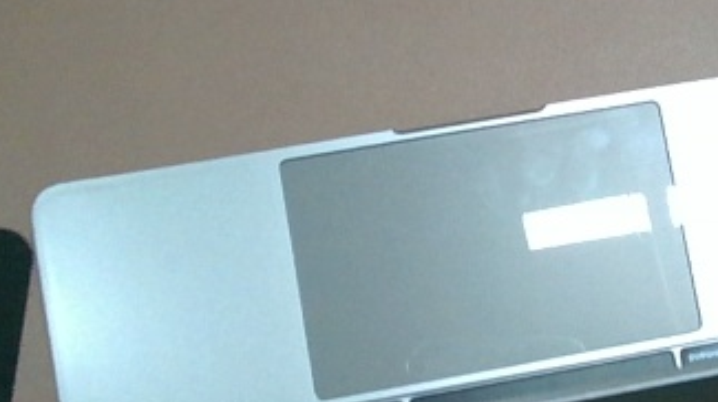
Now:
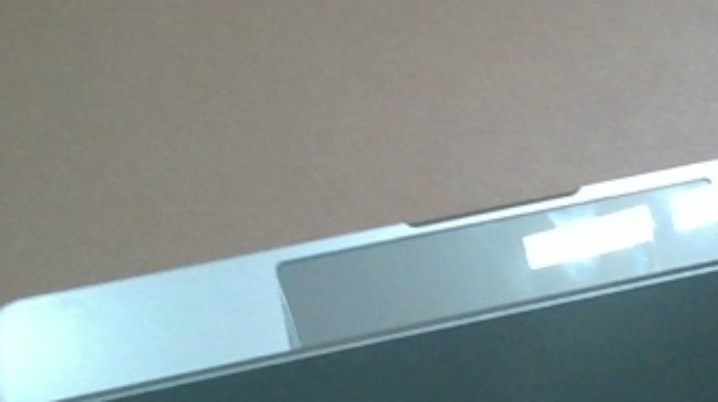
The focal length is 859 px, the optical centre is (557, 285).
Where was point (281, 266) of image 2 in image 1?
[283, 163]
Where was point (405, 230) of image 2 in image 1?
[392, 136]
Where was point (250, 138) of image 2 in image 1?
[260, 55]
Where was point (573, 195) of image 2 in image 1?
[539, 111]
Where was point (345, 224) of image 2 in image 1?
[341, 132]
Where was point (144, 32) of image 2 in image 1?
out of view
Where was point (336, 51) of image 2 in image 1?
out of view
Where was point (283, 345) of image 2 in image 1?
[285, 232]
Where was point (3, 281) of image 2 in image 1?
[43, 172]
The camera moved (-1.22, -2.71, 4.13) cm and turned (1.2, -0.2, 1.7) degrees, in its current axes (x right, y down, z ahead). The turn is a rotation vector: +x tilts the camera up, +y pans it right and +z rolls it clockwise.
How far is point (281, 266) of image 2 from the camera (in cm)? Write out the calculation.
Match in image 1: (283, 163)
Lens distortion: small
With the camera's turn undone = (283, 163) rotated by (-1.2, 0.2, -1.7) degrees = (284, 190)
Parallax in y = 190 - 266 = -76 px
Pixels from centre = 190 - 285 = -95 px
Depth = (focal length * move down - pixels from centre * move ahead) / parallax = (859 * (-2.71) - (-95) * 4.13) / (-76) = (-2327.89 - (-392.35)) / (-76) = -1935.54 / (-76) = 25.5 cm
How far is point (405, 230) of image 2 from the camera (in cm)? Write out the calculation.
Match in image 1: (392, 136)
Lens distortion: small
With the camera's turn undone = (392, 136) rotated by (-1.2, 0.2, -1.7) degrees = (392, 159)
Parallax in y = 159 - 230 = -71 px
Pixels from centre = 159 - 285 = -126 px
Depth = (focal length * move down - pixels from centre * move ahead) / parallax = (859 * (-2.71) - (-126) * 4.13) / (-71) = (-2327.89 - (-520.38)) / (-71) = -1807.51 / (-71) = 25.5 cm
